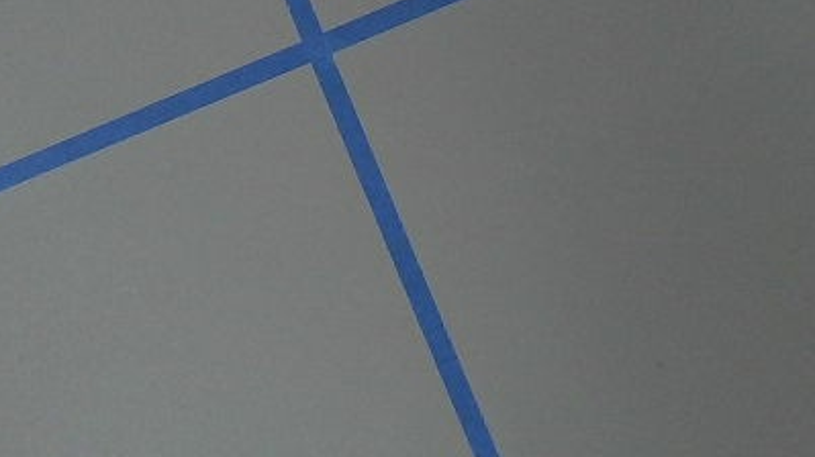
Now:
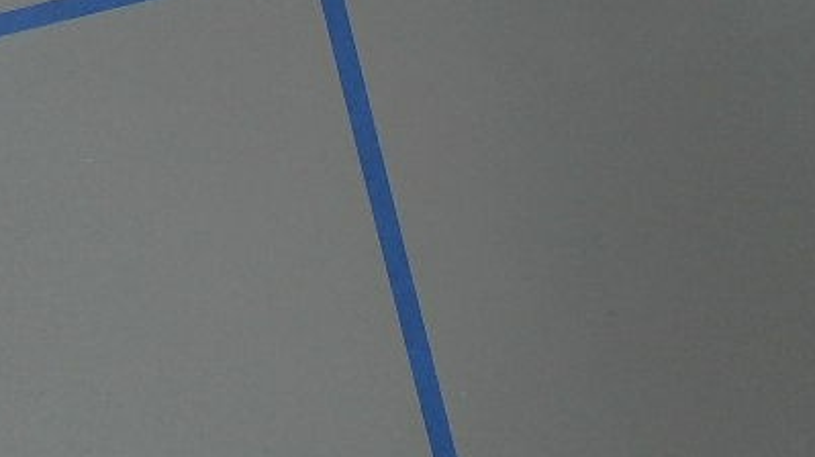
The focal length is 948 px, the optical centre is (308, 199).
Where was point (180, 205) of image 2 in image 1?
[221, 320]
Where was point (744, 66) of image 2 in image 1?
[758, 101]
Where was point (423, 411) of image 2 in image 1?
out of view
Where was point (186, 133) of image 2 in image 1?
[216, 249]
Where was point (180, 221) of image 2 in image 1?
[223, 336]
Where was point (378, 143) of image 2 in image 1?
[405, 232]
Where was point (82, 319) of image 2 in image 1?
[143, 443]
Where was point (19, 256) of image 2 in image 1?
[73, 391]
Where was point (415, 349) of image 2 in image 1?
[471, 428]
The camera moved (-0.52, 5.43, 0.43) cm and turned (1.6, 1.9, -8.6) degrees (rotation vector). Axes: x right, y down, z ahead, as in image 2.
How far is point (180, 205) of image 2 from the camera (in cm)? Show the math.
Same point in image 1: (221, 320)
Lens distortion: small
Corrected for the turn = (221, 320) rotated by (-1.6, -1.9, 8.6) degrees = (170, 331)
Disparity in y = 331 - 205 = 126 px
Pixels from centre = 331 - 199 = 132 px
Depth = (focal length * move down - pixels from centre * move ahead) / disparity = (948 * 5.43 - 132 * 0.43) / 126 = (5147.64 - 56.76) / 126 = 5090.88 / 126 = 40.4 cm
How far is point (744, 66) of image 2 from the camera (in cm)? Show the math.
Same point in image 1: (758, 101)
Lens distortion: small
Corrected for the turn = (758, 101) rotated by (-1.6, -1.9, 8.6) degrees = (727, 194)
Disparity in y = 194 - 66 = 128 px
Pixels from centre = 194 - 199 = -5 px
Depth = (focal length * move down - pixels from centre * move ahead) / disparity = (948 * 5.43 - (-5) * 0.43) / 128 = (5147.64 - (-2.15)) / 128 = 5149.79 / 128 = 40.2 cm
